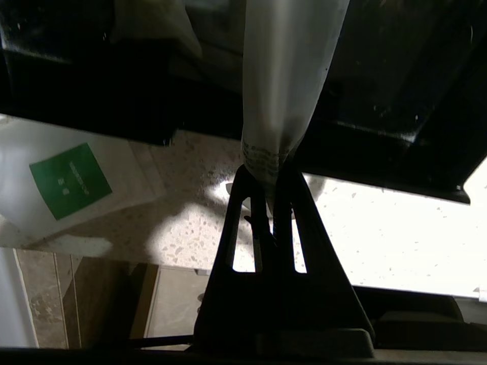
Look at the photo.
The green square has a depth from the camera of 15cm.
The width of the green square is 3cm.
